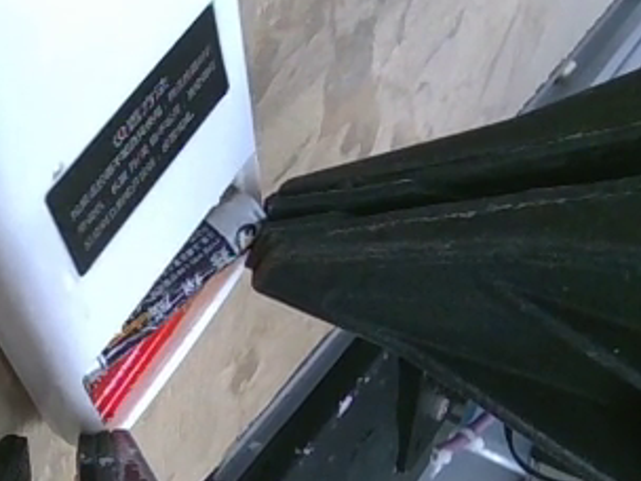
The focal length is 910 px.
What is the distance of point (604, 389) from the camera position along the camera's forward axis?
0.159 meters

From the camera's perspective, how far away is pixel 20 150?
0.314 ft

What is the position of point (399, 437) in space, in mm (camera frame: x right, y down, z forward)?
(29, 78, 368)

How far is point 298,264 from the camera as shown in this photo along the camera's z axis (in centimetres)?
14.6

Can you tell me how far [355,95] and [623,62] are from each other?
0.374 metres

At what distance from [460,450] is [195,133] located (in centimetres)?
39.4

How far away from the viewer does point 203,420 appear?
0.214m

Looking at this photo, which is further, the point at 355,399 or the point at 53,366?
the point at 355,399

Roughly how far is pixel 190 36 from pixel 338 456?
0.224m

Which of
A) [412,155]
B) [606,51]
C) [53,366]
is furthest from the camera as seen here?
[606,51]

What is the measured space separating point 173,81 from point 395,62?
13.4cm

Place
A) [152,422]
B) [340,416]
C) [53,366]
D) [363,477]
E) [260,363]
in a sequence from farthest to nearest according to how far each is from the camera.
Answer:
[363,477], [340,416], [260,363], [152,422], [53,366]

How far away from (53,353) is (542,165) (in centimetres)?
7.7

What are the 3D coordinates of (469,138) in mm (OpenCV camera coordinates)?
(22, -15, 148)

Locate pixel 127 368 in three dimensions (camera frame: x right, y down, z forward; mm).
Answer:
(-31, 21, 144)

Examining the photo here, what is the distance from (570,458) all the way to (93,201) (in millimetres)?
93

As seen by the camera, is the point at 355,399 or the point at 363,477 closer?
the point at 355,399

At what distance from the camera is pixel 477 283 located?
14.2 centimetres

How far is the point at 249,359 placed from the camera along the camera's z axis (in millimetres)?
226

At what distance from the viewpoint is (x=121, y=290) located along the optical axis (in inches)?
4.97

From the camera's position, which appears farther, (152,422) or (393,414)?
(393,414)

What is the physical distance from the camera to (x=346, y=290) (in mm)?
149

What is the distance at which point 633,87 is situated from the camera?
14.3 centimetres
